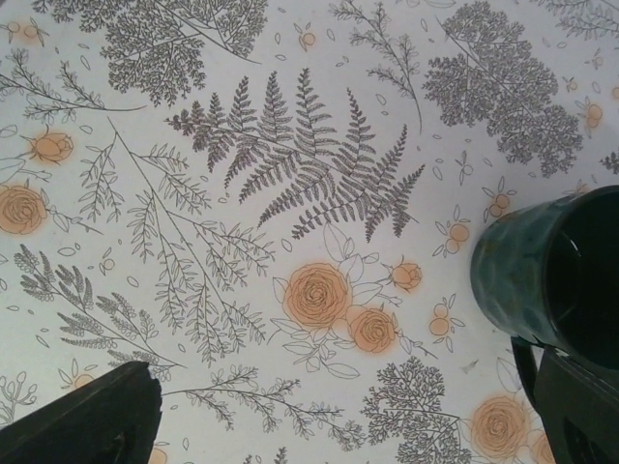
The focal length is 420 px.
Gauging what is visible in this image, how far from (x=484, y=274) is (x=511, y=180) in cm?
7.2

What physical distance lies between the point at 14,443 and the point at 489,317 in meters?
0.246

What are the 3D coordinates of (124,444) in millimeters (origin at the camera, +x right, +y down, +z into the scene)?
(-38, 43, 88)

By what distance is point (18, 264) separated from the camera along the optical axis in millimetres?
244

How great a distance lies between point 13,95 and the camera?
0.249 metres

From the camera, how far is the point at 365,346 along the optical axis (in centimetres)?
25.3

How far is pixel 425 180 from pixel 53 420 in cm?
23.2

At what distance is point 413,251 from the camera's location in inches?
10.16

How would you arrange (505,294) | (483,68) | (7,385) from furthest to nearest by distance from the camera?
(483,68) > (7,385) > (505,294)

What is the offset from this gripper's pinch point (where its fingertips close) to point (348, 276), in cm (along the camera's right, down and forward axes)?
(1.4, -0.7, 16.0)

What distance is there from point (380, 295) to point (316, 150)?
0.322ft

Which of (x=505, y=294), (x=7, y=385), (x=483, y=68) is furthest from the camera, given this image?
(x=483, y=68)

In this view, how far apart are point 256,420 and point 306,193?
0.451 ft

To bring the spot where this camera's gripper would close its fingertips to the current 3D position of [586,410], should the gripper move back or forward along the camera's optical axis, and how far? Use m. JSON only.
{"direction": "back", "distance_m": 0.018}

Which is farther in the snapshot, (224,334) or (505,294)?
(224,334)

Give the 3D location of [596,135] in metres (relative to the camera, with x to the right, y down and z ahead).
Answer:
(0.200, -0.067, 0.271)

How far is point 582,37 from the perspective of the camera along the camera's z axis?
0.274 m

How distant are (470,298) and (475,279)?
0.014 meters

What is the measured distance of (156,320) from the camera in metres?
0.246

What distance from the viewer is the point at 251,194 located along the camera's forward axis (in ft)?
0.833

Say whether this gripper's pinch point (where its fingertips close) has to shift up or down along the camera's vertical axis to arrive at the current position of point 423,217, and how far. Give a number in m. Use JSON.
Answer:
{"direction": "up", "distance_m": 0.044}

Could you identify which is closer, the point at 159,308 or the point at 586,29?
the point at 159,308

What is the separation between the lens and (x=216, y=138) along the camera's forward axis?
10.02 inches

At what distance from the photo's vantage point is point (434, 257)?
25.9 centimetres

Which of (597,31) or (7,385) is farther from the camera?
(597,31)

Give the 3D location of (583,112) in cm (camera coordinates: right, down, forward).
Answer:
(19.1, -8.3, 27.1)

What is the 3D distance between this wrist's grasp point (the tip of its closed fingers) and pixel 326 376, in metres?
0.165
